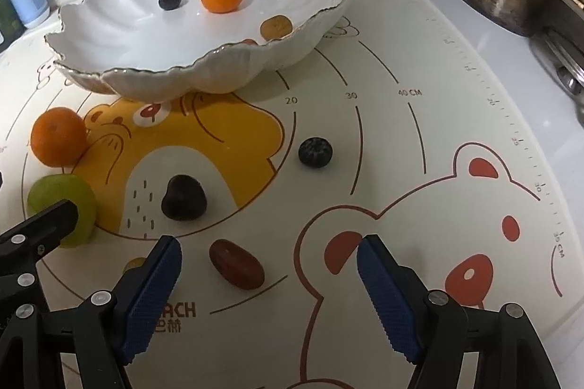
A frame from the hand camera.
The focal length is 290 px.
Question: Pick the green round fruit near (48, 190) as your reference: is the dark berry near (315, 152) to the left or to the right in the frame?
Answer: right

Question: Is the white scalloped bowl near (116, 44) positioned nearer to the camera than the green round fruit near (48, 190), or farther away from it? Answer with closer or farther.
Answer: farther

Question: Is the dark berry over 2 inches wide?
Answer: no

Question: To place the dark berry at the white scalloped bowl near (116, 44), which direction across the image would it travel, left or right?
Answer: left

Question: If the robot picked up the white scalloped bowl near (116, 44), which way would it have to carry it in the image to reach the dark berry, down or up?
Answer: down

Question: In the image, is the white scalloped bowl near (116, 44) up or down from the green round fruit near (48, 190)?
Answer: up

